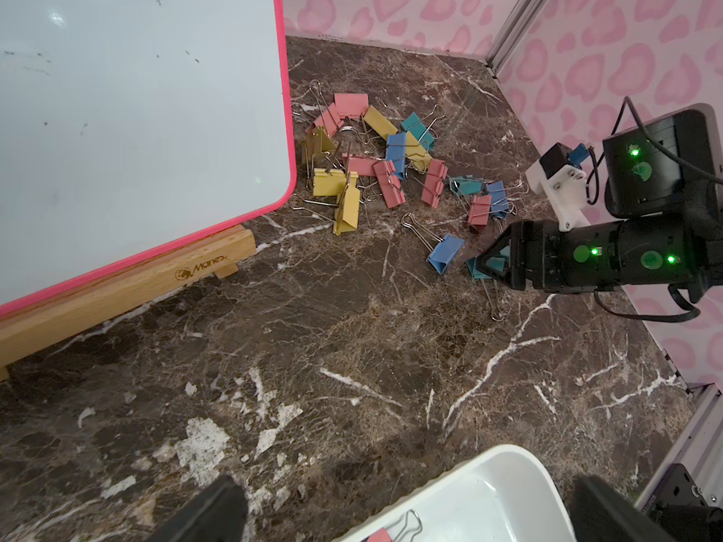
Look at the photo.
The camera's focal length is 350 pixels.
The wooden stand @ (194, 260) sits 22.7cm from the gripper's fingertips.
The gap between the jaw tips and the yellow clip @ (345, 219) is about 30.2cm.
